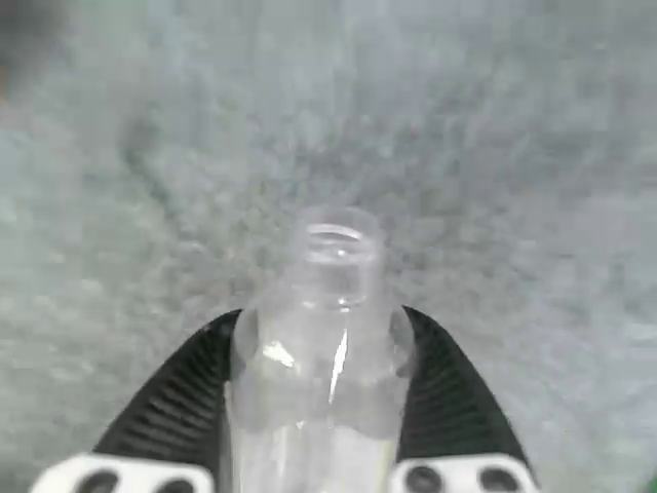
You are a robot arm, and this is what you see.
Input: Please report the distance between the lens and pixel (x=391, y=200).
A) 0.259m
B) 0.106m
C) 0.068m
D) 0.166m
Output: D
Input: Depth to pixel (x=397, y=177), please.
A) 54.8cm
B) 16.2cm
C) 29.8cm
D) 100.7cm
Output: B
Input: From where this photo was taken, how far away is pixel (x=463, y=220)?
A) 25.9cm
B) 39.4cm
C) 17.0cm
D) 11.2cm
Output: C
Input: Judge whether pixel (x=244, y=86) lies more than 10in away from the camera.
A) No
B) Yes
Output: A
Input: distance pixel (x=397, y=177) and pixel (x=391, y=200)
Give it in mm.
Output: 9mm.
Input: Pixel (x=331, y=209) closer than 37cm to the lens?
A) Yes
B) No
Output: A
